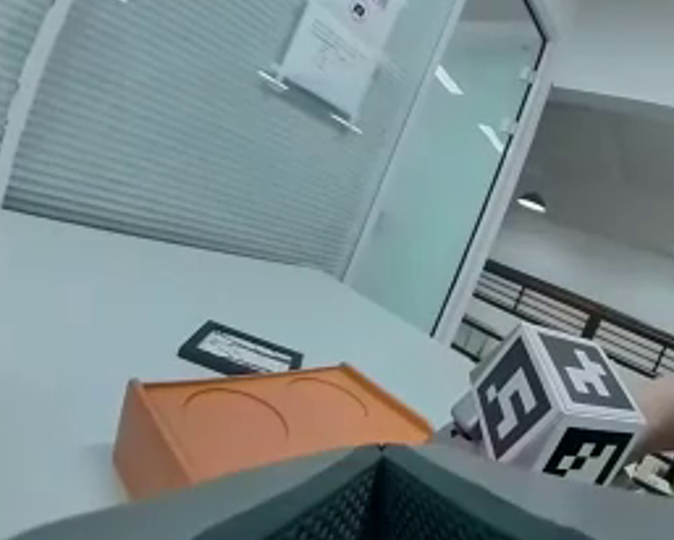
Q: Is the point at column 468, row 40 or the point at column 373, row 129 the nearer one? Reply in plain English.
A: Closer: the point at column 373, row 129
Q: Is the point at column 444, row 478 or the point at column 502, row 150 the nearer one? Reply in plain English.
A: Closer: the point at column 444, row 478
Q: Is the point at column 74, row 302 or the point at column 129, row 114 the nearer one? Reply in plain English.
A: Closer: the point at column 74, row 302
Q: Is it more than 82 cm from the camera to the point at column 253, row 166? Return a boolean.
A: true
Q: what is distance between the point at column 129, row 114 and the point at column 373, row 129
Reply in plain English.
A: 77.9 cm or so.
